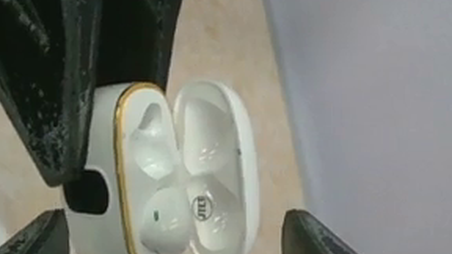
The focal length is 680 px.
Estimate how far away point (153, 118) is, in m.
0.175
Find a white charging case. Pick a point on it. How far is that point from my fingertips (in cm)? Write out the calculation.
Where the fingertips would meet: at (176, 225), depth: about 14.9 cm
White charging case: at (164, 146), depth: about 17.2 cm
Ahead = object depth - fingertip depth = 17.2 - 14.9 = 2.3 cm
Right of the fingertips: about -0.4 cm
Down from the fingertips: about -1.7 cm
Straight-line distance = sqrt(ahead^2 + right^2 + down^2) = sqrt(2.3^2 + (-0.4)^2 + (-1.7)^2) = 2.9 cm
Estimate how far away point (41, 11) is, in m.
0.169
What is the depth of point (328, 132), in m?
0.739
